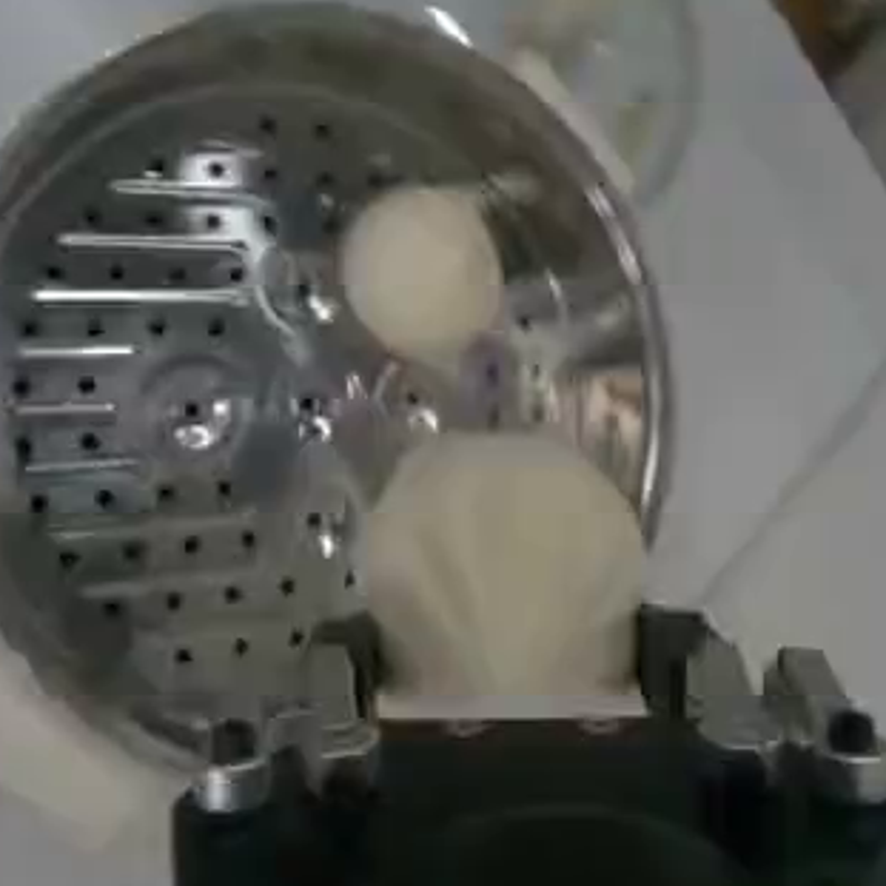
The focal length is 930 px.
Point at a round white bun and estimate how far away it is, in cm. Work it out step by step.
Location: (420, 269)
Endpoints: (421, 186), (421, 363)
Apparent size = 363 - 186 = 177 px
Real size ≈ 7.2 cm
Depth = focal length × real size / apparent size = 930 × 7.2 / 177 = 37.8 cm
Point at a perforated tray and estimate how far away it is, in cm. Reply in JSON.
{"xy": [158, 417], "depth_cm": 39.3}
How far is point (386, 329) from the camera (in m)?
0.380
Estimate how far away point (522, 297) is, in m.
0.461
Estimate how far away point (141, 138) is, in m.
0.392
